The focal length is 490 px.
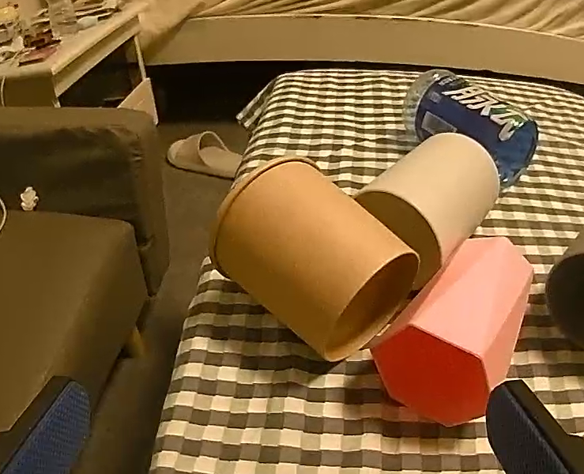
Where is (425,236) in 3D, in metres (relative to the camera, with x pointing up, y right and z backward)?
(0.000, 0.074, -0.264)

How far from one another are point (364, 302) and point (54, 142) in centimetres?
61.5

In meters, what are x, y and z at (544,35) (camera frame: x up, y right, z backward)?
(0.556, 0.698, -1.130)

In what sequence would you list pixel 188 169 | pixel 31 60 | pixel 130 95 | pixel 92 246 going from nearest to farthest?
pixel 92 246 < pixel 31 60 < pixel 130 95 < pixel 188 169

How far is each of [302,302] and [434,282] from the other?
0.069m

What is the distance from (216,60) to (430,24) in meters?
0.606

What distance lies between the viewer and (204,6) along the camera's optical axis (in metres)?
1.246

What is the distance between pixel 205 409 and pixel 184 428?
0.016 metres

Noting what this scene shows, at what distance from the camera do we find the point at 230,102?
1619 millimetres

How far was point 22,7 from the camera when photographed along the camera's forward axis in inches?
45.61

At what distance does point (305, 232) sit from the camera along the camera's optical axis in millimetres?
239

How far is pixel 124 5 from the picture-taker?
1129 mm

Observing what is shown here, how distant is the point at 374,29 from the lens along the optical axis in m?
1.211

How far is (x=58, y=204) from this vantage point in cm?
74.0

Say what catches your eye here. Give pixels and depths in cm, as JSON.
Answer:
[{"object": "pink faceted cup", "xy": [454, 329], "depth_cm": 20.5}, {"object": "brown cup", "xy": [312, 257], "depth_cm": 23.3}, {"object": "white cup", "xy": [431, 199], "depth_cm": 27.1}, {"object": "blue bottle", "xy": [476, 118], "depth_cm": 35.6}]

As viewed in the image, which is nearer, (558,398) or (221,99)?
(558,398)

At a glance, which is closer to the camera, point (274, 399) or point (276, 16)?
point (274, 399)

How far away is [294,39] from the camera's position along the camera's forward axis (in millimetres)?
1261
